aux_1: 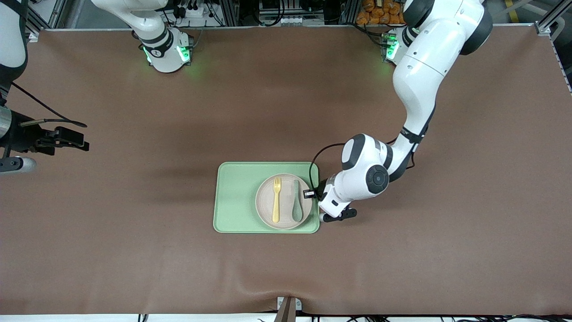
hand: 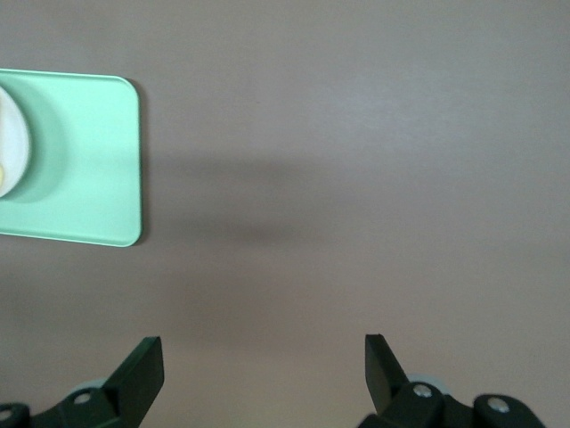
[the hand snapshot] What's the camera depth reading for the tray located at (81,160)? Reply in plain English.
Its depth is about 54.6 cm.

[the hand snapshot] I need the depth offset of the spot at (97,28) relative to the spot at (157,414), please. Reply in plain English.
I'd say -13.9 cm.

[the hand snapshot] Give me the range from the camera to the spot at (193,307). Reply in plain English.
Its depth is about 58.1 cm.

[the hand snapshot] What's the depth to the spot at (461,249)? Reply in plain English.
About 50.8 cm.

